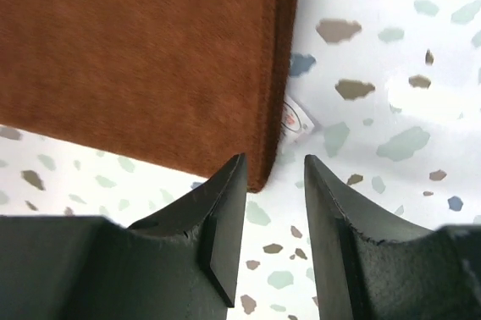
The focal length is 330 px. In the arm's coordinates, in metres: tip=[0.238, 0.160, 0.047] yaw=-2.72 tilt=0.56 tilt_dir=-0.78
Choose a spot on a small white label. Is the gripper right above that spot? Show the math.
Small white label: pixel (298, 125)
Spot straight below the gripper: (291, 129)
Gap right in the image ≈ 0.004 m
Gap up in the image ≈ 0.004 m
Image right, in the arm's axes = (cos(yaw), sin(yaw)) = (cos(-2.72), sin(-2.72)) = (-0.912, -0.409)
Image up, in the arm's axes = (-sin(yaw), cos(yaw)) = (0.409, -0.912)
Move = gap right × image right + gap up × image up = 0.004 × (-0.912, -0.409) + 0.004 × (0.409, -0.912) = (-0.002, -0.005) m
Target = tip + move = (0.238, 0.160) + (-0.002, -0.005) = (0.236, 0.155) m
Length of the move = √((-0.002)² + (-0.005)²) = 0.005 m
Lined up (within 0.02 m)? 0.005 < 0.02, so yes
